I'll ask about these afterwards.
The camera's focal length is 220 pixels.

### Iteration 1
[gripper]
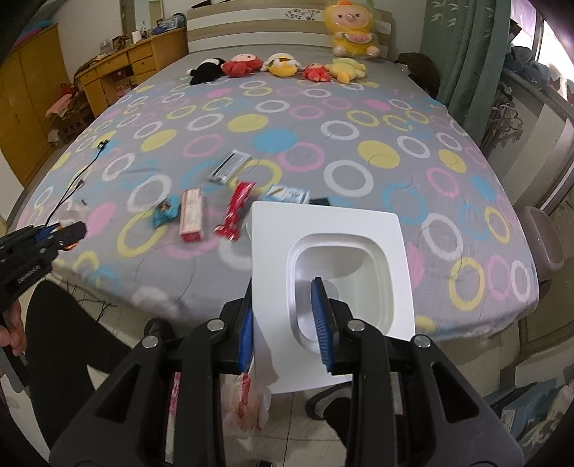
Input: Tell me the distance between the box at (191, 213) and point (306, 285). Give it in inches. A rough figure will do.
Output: 10
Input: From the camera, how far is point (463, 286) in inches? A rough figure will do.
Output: 11
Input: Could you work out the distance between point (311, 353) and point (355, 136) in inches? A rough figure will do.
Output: 22
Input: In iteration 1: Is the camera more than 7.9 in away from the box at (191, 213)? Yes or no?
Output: yes
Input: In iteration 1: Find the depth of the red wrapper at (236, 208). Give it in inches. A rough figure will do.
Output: 14

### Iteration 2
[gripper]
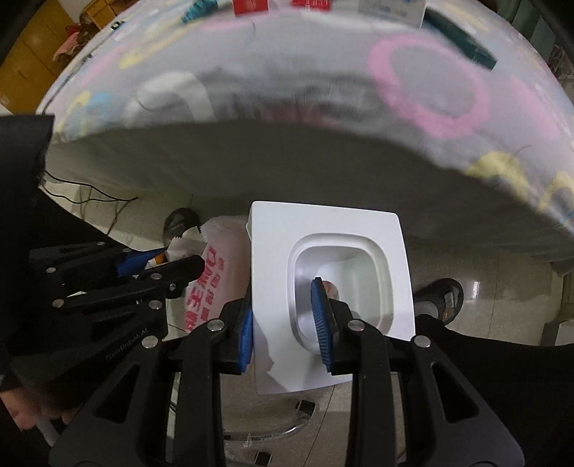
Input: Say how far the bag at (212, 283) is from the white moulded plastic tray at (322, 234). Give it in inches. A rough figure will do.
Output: 12
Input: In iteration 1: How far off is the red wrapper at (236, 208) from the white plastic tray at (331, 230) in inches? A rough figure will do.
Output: 10

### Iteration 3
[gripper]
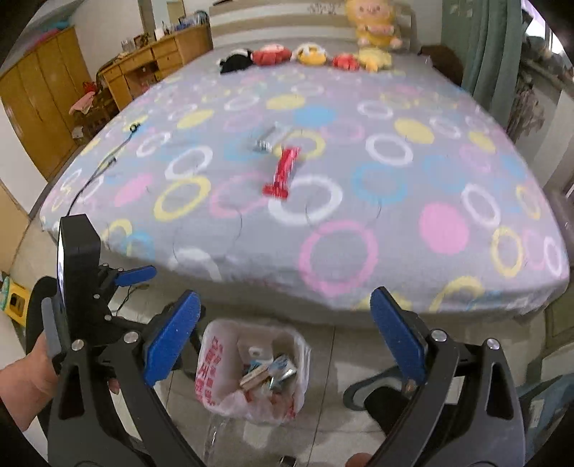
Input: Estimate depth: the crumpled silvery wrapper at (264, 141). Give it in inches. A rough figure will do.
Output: 16
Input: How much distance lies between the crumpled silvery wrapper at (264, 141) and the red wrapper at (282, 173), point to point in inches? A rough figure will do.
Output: 5
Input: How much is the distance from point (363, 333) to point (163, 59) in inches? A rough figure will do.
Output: 91

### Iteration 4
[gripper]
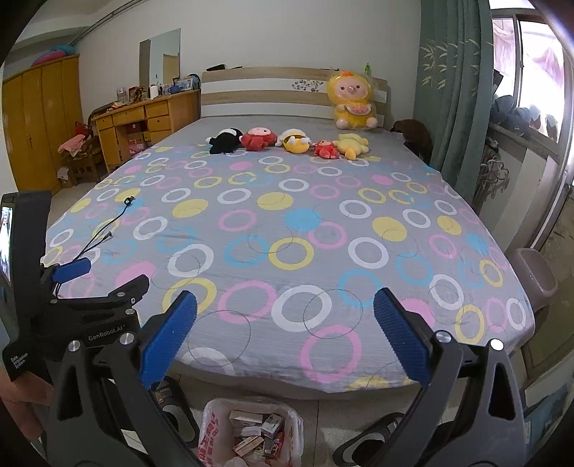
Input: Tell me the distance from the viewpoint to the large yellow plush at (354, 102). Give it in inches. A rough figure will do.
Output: 57
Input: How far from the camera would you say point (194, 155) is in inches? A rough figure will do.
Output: 41
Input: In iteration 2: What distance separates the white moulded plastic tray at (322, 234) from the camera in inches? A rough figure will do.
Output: 5
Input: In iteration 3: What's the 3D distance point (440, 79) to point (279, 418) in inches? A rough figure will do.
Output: 59
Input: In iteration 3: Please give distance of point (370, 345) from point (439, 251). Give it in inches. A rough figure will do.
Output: 18
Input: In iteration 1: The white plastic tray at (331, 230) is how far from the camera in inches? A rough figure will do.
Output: 5
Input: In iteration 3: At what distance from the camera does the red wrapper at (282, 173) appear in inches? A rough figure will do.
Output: 13
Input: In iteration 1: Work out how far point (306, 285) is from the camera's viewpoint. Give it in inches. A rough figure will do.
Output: 5
